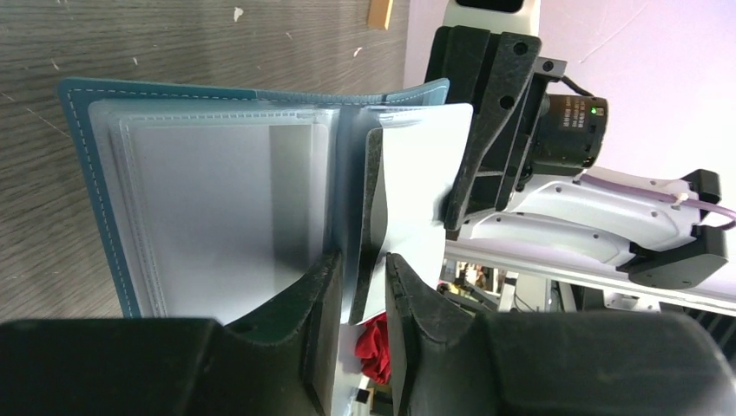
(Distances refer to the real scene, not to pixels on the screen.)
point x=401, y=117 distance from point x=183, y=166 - 3 inches
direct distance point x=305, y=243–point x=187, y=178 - 2 inches
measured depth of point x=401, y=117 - 5 inches
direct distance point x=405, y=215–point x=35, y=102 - 5 inches
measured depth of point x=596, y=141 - 11 inches
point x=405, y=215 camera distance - 6 inches
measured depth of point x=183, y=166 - 4 inches
